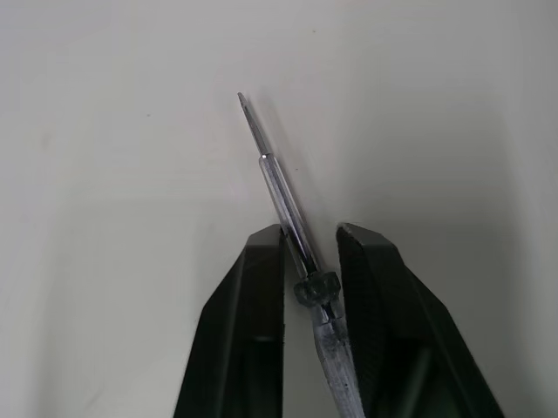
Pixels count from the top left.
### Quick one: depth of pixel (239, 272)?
7.3 centimeters

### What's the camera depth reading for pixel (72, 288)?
10.1 centimeters

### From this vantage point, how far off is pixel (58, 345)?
9.8 centimeters

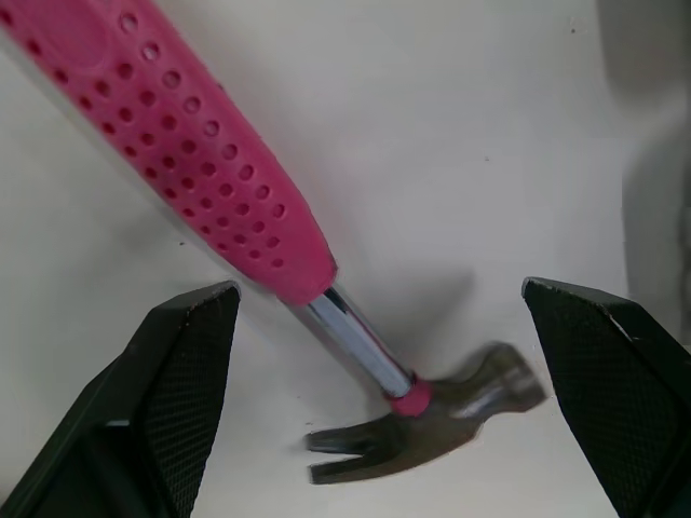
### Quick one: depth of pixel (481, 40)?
8.4 centimeters

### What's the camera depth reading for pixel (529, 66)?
8.8 centimeters

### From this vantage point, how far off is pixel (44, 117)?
7.6 centimeters

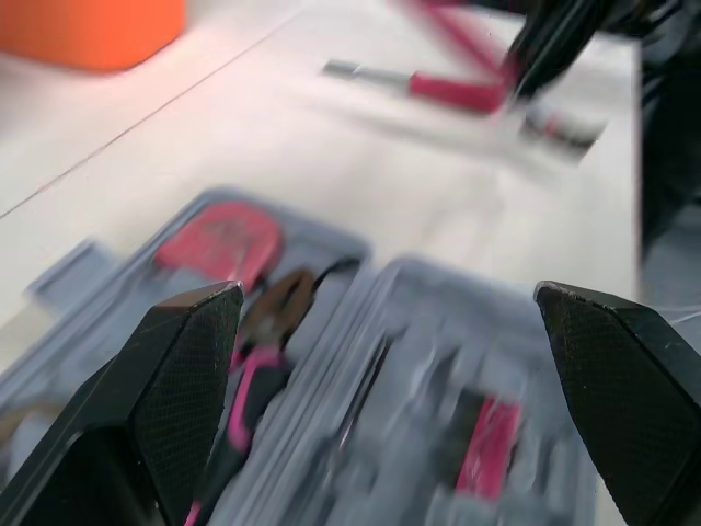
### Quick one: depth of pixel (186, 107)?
37.7 centimeters

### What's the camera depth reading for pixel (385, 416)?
19.1 centimeters

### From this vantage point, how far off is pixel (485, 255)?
28.1 centimeters

